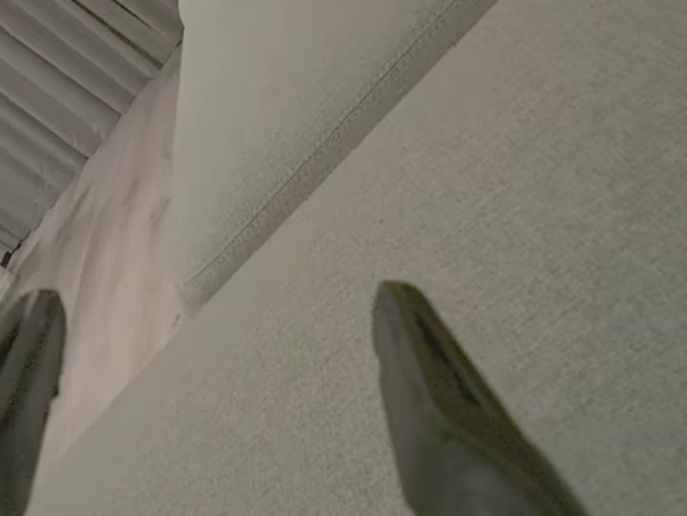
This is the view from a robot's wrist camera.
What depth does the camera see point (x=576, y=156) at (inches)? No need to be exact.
11 inches.
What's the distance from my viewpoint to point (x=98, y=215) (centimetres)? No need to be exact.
287 centimetres.
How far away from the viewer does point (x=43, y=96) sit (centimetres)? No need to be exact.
377 centimetres.
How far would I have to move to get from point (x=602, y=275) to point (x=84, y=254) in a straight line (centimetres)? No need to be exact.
267 centimetres.
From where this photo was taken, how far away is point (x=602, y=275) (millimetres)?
241 millimetres.
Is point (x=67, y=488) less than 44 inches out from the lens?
Yes.
